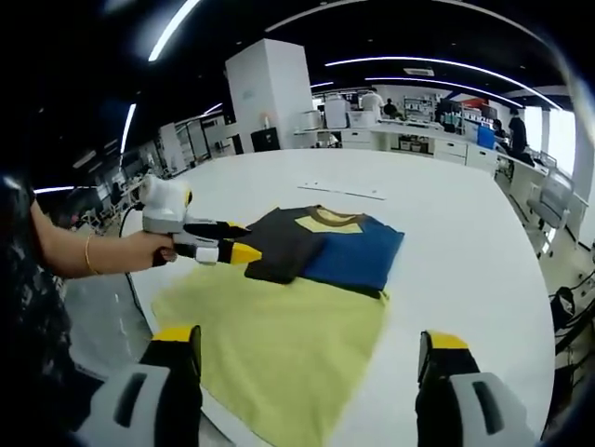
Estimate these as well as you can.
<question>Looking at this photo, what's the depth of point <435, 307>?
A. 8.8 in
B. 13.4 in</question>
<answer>A.</answer>
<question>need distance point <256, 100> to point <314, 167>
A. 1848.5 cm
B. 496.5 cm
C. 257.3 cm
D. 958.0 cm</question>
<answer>C.</answer>
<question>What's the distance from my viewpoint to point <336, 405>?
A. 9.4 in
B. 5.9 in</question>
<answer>B.</answer>
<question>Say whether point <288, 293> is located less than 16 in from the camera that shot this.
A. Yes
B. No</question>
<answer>A.</answer>
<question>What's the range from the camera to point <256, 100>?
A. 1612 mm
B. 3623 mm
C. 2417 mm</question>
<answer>C.</answer>
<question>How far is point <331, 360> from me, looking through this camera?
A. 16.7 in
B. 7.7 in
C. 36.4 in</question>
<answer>B.</answer>
